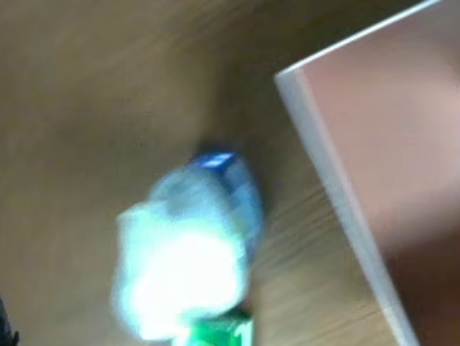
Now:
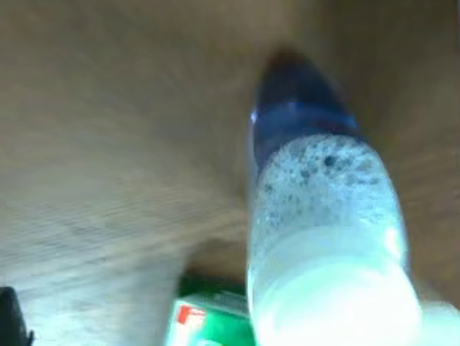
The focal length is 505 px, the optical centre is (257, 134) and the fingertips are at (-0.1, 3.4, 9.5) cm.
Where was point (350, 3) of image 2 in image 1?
[226, 105]
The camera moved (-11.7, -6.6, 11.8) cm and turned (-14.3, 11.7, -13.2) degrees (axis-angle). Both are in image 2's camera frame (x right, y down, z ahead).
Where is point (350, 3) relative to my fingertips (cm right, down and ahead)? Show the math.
Same point in image 1: (226, 105)
Lens distortion: small
With the camera's turn undone = (226, 105) rotated by (14.3, -11.7, 13.2) degrees = (139, -48)
Disparity in x = 139 - 350 = -211 px
Pixels from centre = 139 - 257 = -118 px
Depth = (focal length · move right - pixels from centre · move ahead) / disparity = (505 · (-11.7) - (-118) · 11.8) / (-211) = (-5908.5 - (-1392.4)) / (-211) = -4516.1 / (-211) = 21.4 cm
Right of the camera = (x - centre x) · depth / focal length = (350 - 257) · 21.4 / 505 = 3.9 cm
Down from the camera = (y - centre y) · depth / focal length = (3 - 134) · 21.4 / 505 = -5.6 cm
From the fingertips = (right, down, depth) - fingertips = (3.9, -5.6, 21.4) - (-0.1, 3.4, 9.5) = (4.0, -9.0, 11.9) cm
Is that point where the fingertips would close? no
